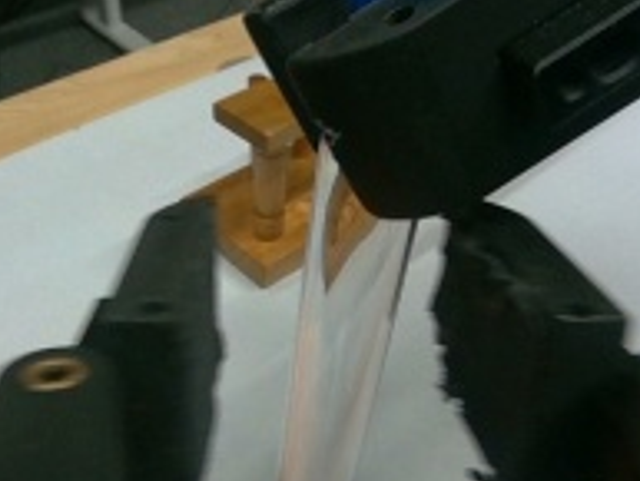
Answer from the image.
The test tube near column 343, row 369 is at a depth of 11.0 centimetres.
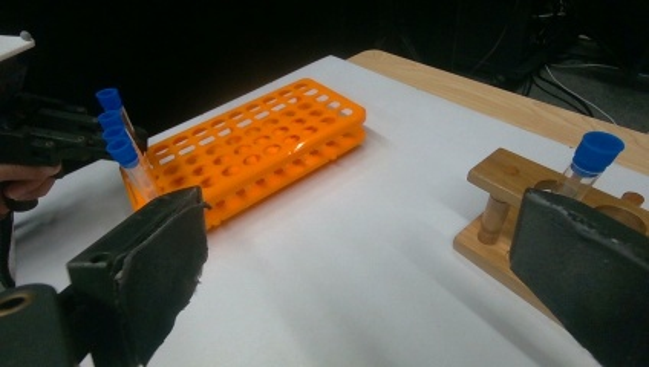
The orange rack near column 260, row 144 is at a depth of 33.5 centimetres.
